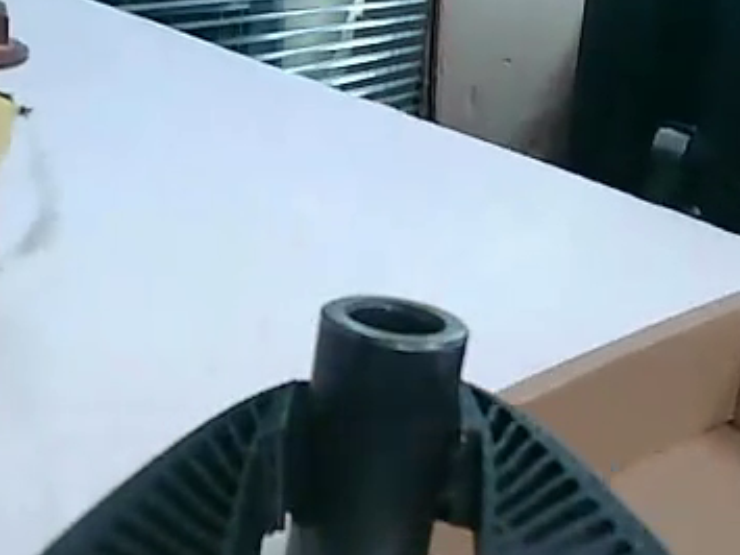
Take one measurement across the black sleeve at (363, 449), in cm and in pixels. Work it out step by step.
Physical span ≈ 1.8 cm
Opposite edges: (316, 443), (450, 461)
Apparent span = sqrt((450 - 316)^2 + (461 - 443)^2) = 135 px
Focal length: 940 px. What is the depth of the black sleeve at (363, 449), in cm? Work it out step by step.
Depth = focal length * physical span / apparent span = 940 * 1.8 / 135 = 12.5 cm
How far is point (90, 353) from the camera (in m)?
0.297
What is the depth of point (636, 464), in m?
0.258
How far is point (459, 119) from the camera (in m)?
1.123
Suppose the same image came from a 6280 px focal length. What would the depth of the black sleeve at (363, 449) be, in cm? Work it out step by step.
Depth = focal length * physical span / apparent span = 6280 * 1.8 / 135 = 83.7 cm
